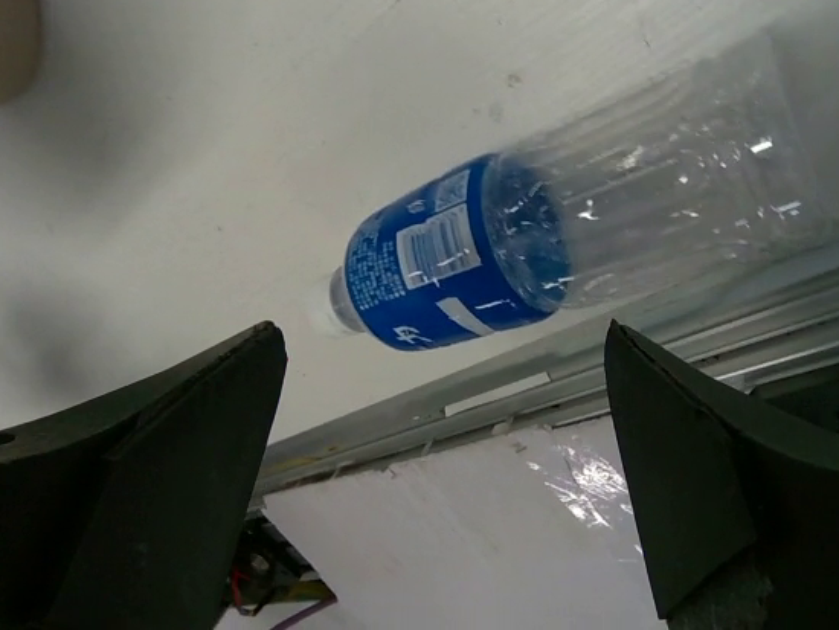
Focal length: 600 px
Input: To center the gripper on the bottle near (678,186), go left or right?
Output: right
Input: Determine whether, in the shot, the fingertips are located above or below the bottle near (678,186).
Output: below
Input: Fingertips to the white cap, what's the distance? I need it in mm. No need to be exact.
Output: 135
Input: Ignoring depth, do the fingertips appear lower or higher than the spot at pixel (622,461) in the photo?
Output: higher
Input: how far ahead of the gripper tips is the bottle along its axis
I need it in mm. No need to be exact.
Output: 85
